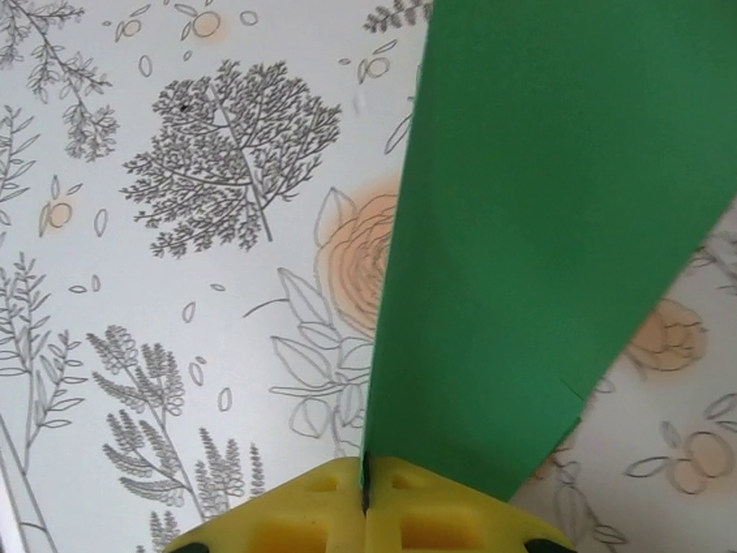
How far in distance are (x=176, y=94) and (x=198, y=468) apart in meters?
0.106

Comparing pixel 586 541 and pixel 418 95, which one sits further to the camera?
pixel 418 95

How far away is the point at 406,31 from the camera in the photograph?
0.470 feet

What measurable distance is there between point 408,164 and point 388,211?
13mm

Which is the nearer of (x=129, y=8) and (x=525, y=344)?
(x=525, y=344)

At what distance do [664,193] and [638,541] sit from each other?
0.074 m

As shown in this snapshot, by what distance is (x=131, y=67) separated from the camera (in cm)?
15.7

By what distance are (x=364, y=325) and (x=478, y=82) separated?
2.66 inches

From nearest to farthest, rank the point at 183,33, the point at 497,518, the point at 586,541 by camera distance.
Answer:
the point at 497,518
the point at 586,541
the point at 183,33

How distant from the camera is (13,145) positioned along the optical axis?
15.6 cm

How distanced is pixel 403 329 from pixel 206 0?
123 millimetres

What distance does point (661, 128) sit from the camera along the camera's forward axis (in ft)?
0.389

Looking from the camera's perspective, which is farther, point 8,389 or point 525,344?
point 8,389

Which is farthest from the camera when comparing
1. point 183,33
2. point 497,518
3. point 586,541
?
point 183,33

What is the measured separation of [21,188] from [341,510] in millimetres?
143

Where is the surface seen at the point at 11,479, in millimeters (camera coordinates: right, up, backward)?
(-91, -52, -126)

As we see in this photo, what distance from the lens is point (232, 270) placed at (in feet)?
0.432

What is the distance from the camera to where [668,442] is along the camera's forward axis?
10.4 cm

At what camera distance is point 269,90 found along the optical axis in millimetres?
145

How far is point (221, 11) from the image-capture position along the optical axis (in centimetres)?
15.7

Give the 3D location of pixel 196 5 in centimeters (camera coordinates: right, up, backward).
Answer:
(-5.4, 8.5, -15.9)

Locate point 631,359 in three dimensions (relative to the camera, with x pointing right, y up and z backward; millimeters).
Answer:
(57, -18, -110)

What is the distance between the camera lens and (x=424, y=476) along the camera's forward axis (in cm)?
8.0
